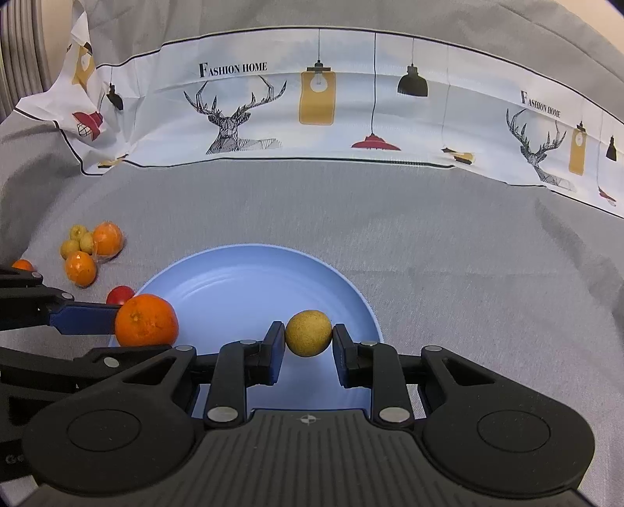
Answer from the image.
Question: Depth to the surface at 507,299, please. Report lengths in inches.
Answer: The camera is 9.3 in from the surface at 507,299.

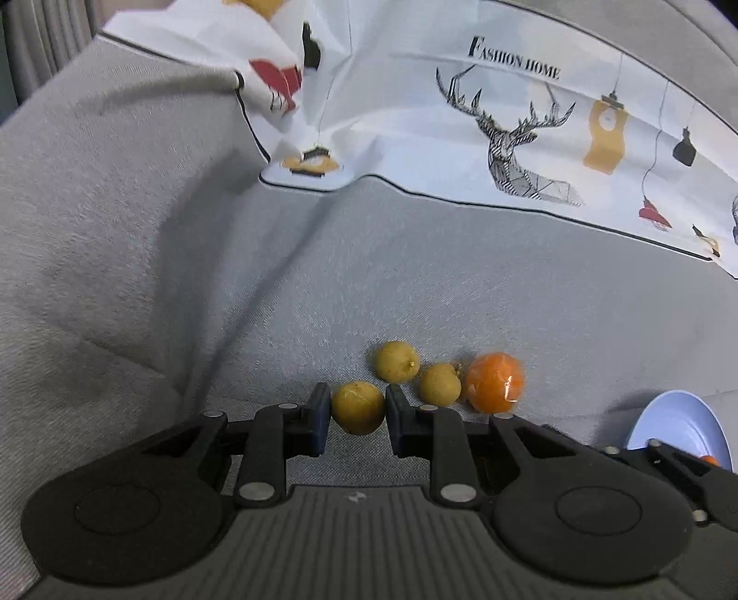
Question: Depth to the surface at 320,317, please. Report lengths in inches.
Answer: The camera is 9.2 in from the surface at 320,317.

